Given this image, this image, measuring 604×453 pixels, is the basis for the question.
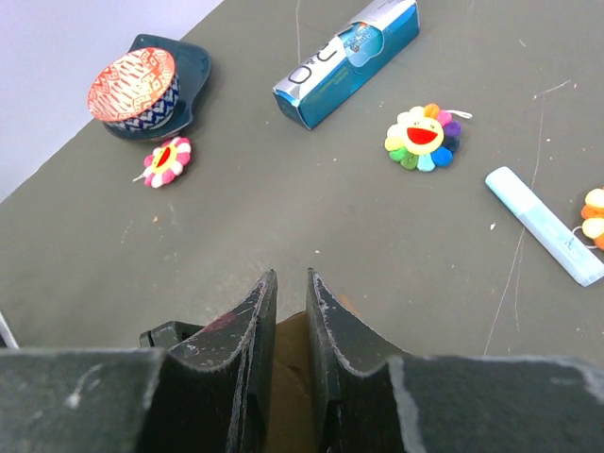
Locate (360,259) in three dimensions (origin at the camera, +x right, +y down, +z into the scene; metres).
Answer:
(0.054, 0.027, 0.346)

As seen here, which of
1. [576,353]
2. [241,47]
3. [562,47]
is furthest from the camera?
[241,47]

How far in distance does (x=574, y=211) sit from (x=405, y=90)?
0.210 m

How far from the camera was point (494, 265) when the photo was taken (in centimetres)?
31.3

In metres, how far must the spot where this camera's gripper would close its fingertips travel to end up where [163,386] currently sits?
0.116

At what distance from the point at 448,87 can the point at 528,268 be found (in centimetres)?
21.4

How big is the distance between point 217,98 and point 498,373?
505 mm

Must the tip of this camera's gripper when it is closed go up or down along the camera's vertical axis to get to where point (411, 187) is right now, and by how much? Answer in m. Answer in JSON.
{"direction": "up", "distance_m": 0.062}

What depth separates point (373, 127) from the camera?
40.5 cm

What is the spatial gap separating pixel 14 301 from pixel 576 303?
22.40 inches

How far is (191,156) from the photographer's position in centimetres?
45.3

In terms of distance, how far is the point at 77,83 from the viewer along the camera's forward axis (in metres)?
0.533

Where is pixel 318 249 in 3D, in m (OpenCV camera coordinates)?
(0.016, 0.019, 0.360)

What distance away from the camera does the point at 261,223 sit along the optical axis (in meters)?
0.388

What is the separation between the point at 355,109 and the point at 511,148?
16.7 cm

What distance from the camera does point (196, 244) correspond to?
0.397m

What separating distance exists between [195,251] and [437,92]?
12.37 inches

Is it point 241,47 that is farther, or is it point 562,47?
point 241,47

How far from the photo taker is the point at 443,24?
1.458 ft

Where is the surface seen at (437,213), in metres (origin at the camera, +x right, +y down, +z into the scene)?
(0.127, -0.015, 0.346)

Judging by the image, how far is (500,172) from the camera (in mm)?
329

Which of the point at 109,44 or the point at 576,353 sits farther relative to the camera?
the point at 109,44

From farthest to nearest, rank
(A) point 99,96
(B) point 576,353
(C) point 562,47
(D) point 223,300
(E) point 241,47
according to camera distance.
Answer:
(E) point 241,47, (A) point 99,96, (C) point 562,47, (D) point 223,300, (B) point 576,353

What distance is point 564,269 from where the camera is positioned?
0.299m

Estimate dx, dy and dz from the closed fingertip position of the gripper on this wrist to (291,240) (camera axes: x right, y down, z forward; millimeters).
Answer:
(-7, -10, 223)

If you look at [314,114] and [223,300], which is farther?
[314,114]

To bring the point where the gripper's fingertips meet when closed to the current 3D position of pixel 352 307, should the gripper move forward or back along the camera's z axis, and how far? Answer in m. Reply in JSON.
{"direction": "forward", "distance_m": 0.180}
